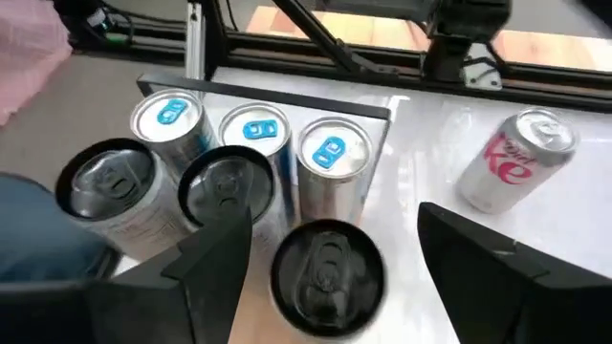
Give me the side offset to the Diet Coke can at [516, 162], measured from the fingertips. I need it in centimetres. Return JSON. Use signs: + is right.
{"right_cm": 19.2}

Along the direction of approach, how far does the Diet Coke can at [516, 162] lie ahead of the tips in centimetres? Return JSON.
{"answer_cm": 18.3}

